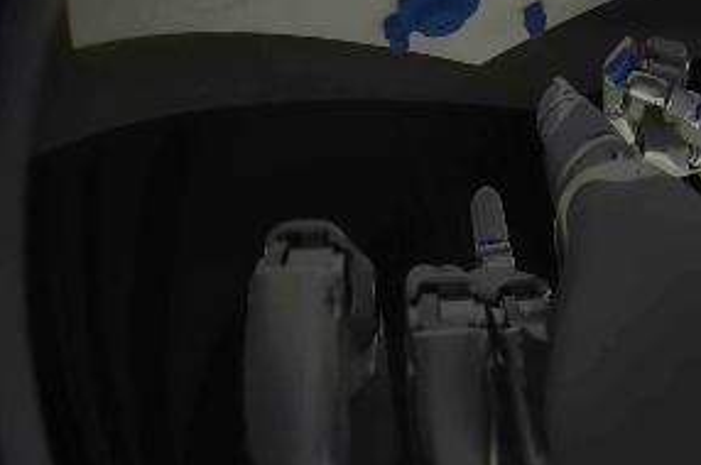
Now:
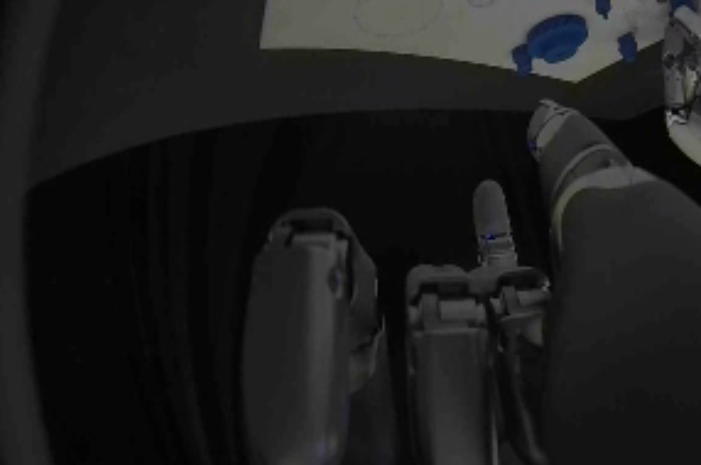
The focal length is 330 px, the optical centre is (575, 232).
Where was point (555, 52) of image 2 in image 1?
[434, 23]
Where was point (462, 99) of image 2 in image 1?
[337, 87]
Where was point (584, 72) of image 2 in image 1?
[486, 52]
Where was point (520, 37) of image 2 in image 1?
[390, 4]
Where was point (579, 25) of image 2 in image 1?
out of view
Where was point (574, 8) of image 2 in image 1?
out of view
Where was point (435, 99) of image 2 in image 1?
[302, 88]
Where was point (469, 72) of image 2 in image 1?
[336, 52]
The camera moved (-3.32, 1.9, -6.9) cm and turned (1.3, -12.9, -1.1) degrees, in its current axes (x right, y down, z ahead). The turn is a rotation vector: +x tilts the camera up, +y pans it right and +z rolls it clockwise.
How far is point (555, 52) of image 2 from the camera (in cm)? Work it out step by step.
In image 1: (434, 23)
Lens distortion: too large to triangulate
Depth by eye: about 30.9 cm
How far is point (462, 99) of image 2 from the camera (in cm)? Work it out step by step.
In image 1: (337, 87)
Lens distortion: too large to triangulate
Depth by eye: about 40.9 cm
